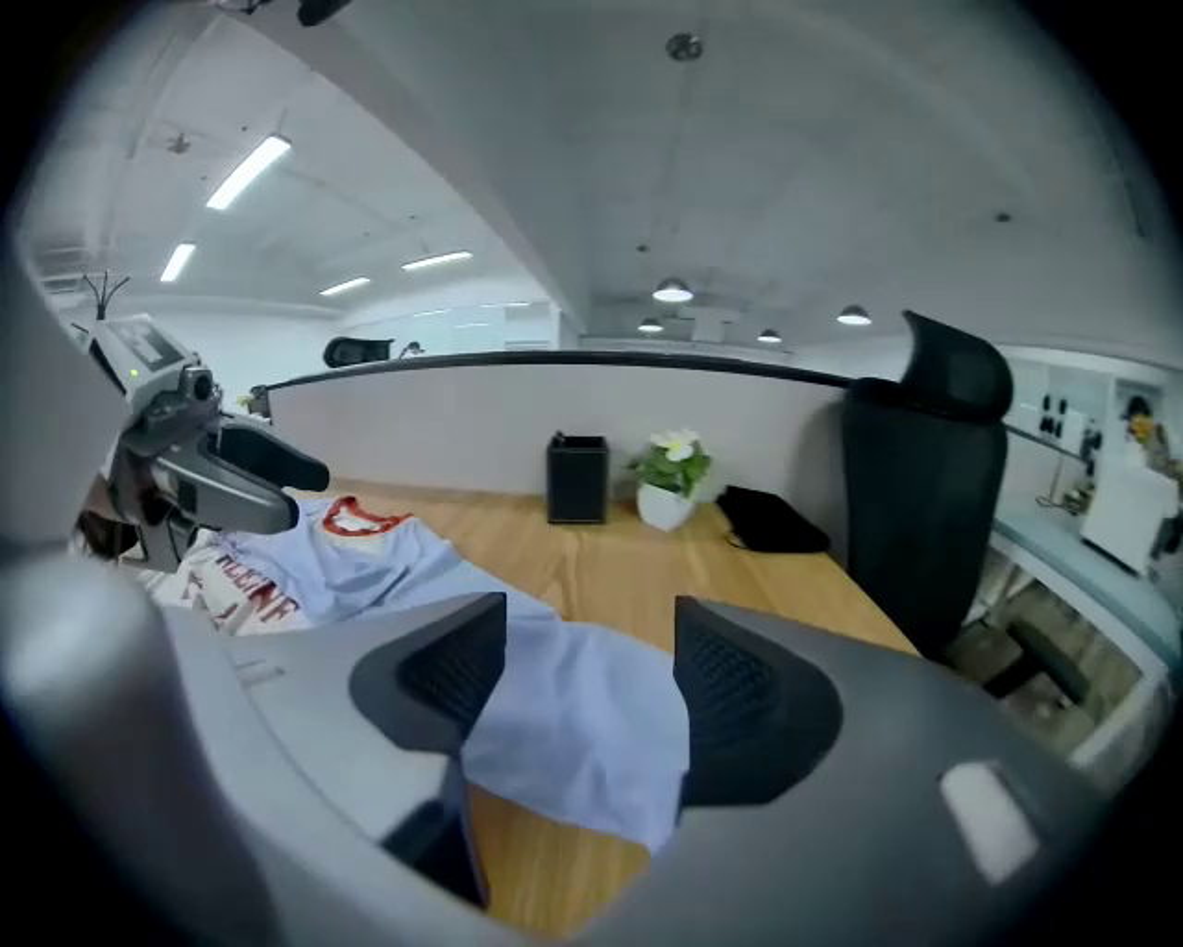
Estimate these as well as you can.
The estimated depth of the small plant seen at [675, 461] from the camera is 338 mm.
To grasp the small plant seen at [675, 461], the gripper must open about 80 mm.
